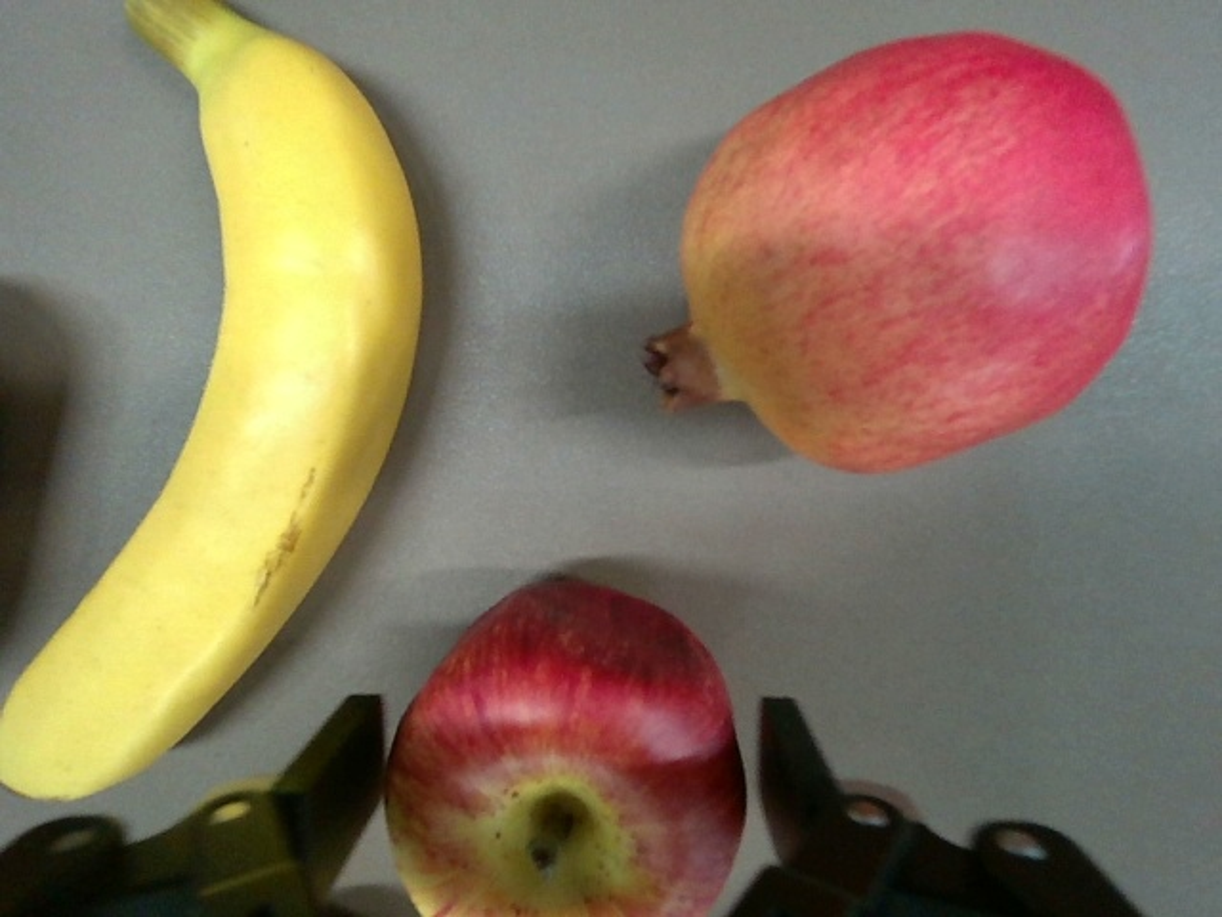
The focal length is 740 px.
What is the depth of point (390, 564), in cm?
18.8
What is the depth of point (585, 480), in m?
0.183
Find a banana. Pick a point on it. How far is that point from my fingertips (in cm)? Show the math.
Where the fingertips would meet: pixel (570, 746), depth ≈ 16.4 cm
Banana: pixel (270, 482), depth ≈ 14.8 cm
Ahead = object depth - fingertip depth = 14.8 - 16.4 = -1.6 cm
Right of the fingertips ≈ -5.9 cm
Down from the fingertips ≈ -5.9 cm
Total distance = √(ahead² + right² + down²) = √((-1.6)² + (-5.9)² + (-5.9)²) = 8.5 cm
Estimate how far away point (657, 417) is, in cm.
18.0
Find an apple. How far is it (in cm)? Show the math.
Position in the image: (566, 763)
Opposite edges: (392, 747), (737, 747)
Apparent span = 737 - 392 = 345 px
Physical span ≈ 6.3 cm
Depth = focal length · physical span / apparent span = 740 · 6.3 / 345 = 13.5 cm
